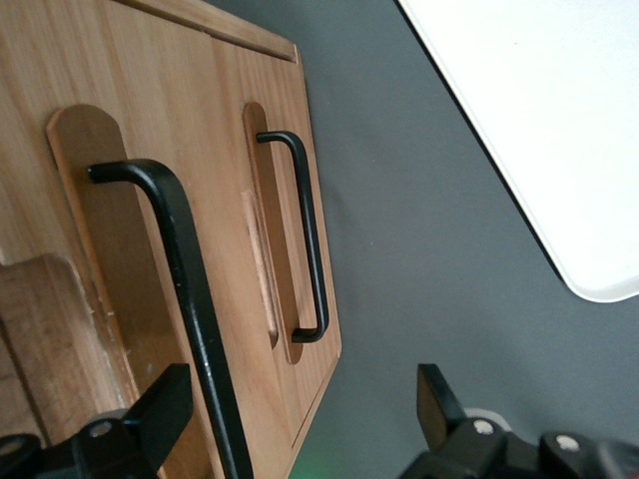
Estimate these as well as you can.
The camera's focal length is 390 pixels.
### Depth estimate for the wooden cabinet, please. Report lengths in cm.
14.2

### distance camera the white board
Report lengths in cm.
32.2

